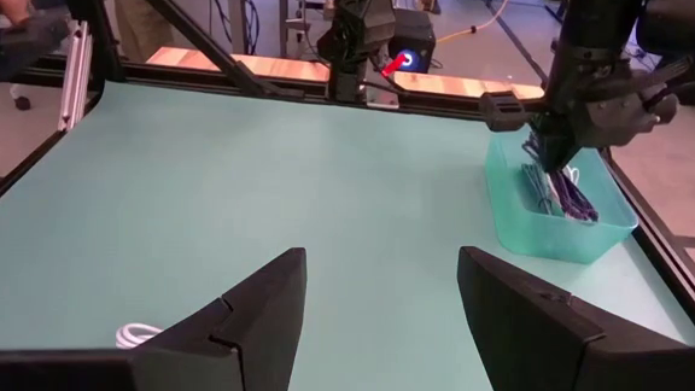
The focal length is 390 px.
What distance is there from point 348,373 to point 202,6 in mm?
1653

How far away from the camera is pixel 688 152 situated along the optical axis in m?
2.229

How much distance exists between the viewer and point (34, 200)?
420mm

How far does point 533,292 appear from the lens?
7.3 centimetres

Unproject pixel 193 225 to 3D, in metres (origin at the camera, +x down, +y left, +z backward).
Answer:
(0.031, 0.162, -0.414)

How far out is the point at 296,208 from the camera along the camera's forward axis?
0.446m

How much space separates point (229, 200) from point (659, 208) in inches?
84.94

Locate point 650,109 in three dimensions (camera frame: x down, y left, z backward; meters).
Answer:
(-0.073, -0.257, -0.323)

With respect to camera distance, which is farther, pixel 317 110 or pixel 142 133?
pixel 317 110

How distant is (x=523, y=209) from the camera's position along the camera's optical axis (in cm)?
38.5

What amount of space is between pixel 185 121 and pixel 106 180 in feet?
0.463

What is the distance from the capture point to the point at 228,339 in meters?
0.062

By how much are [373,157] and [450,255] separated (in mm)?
179

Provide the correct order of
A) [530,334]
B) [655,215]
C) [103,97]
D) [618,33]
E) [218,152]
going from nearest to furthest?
[530,334] → [618,33] → [218,152] → [103,97] → [655,215]

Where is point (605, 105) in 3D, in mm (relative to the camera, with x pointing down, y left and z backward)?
(-76, -218, -325)

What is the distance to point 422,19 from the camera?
2106 millimetres

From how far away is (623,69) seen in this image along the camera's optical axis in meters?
0.328

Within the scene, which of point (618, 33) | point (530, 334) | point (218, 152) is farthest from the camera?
point (218, 152)

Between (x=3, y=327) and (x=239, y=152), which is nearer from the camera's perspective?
(x=3, y=327)

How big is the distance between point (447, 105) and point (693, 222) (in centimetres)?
186.8

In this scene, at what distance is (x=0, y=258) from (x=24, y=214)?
59mm

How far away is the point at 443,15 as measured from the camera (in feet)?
11.338

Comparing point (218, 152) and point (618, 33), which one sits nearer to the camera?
point (618, 33)
